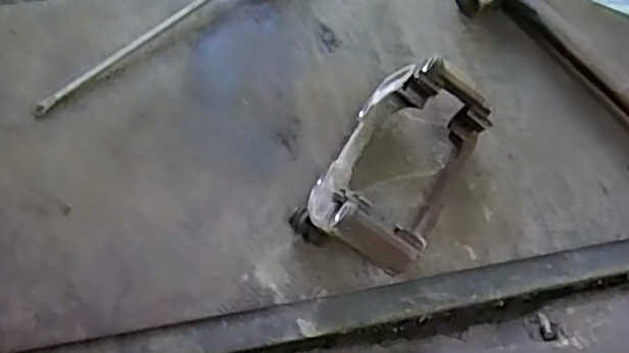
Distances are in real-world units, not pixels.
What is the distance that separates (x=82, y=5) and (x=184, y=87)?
0.498 feet

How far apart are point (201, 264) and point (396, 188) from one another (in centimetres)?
19.2

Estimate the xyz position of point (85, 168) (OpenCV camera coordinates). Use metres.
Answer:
(-0.212, -0.007, 0.594)

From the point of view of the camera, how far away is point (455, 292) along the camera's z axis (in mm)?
569

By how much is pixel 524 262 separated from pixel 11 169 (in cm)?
47.4

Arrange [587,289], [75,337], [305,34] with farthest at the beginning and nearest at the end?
[305,34] > [587,289] > [75,337]

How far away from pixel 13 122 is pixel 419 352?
1.397ft

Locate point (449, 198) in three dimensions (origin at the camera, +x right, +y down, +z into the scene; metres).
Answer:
(0.125, 0.020, 0.594)

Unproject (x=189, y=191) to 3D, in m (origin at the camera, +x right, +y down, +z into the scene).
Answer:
(-0.115, 0.014, 0.591)

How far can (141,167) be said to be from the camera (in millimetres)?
597

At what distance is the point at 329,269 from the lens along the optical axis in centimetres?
57.1

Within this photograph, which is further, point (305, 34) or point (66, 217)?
point (305, 34)

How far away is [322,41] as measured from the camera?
66.5 cm

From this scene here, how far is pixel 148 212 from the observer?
1.902ft

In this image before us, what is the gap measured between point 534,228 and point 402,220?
4.81 inches

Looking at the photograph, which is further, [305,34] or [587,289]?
[305,34]

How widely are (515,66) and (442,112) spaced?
97 mm

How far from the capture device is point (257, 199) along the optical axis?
1.939 feet

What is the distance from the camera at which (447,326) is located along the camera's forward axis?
585mm

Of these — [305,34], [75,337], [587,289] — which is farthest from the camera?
[305,34]

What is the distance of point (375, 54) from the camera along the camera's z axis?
661 mm

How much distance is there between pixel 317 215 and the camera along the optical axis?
54.3 cm

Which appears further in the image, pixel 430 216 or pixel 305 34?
pixel 305 34
